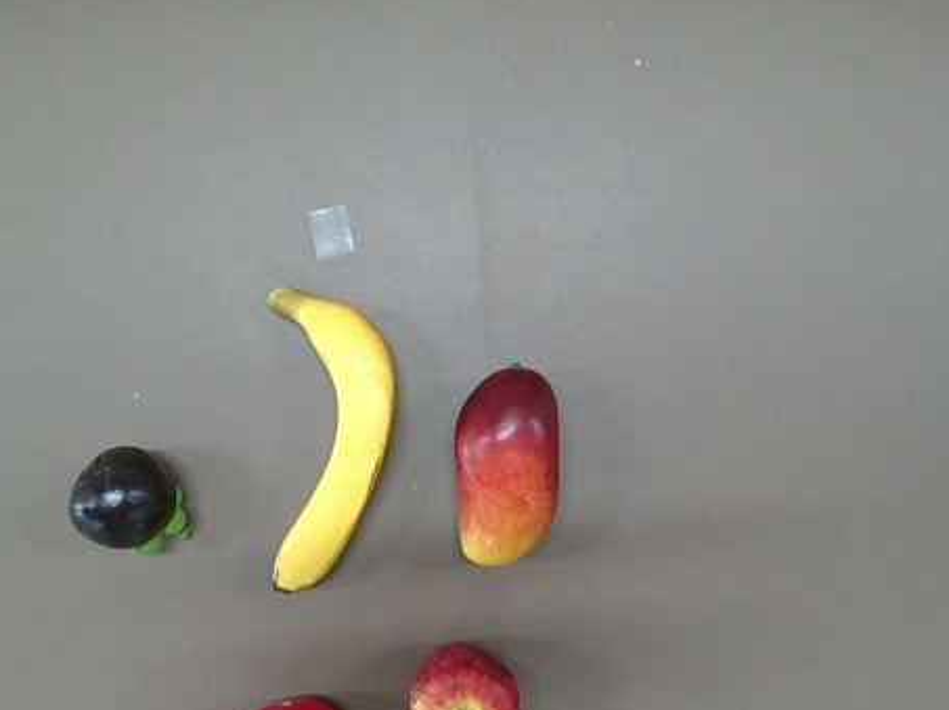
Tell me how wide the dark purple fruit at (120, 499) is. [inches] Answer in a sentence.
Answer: A grasp on the dark purple fruit at (120, 499) requires a jaw opening of about 2.3in.
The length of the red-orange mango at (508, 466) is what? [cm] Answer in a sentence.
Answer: The span of the red-orange mango at (508, 466) along its longest direction is 11.7cm.
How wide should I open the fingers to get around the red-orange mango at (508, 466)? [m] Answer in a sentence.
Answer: The red-orange mango at (508, 466) measures 0.062m across.
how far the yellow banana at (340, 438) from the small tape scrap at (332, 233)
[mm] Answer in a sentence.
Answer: The direct distance between the yellow banana at (340, 438) and the small tape scrap at (332, 233) works out to 130mm.
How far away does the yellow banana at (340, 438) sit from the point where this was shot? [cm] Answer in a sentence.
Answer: The estimated depth of the yellow banana at (340, 438) from the camera is 49.3cm.
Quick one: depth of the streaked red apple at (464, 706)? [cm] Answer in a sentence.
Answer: The estimated depth of the streaked red apple at (464, 706) from the camera is 48.1cm.
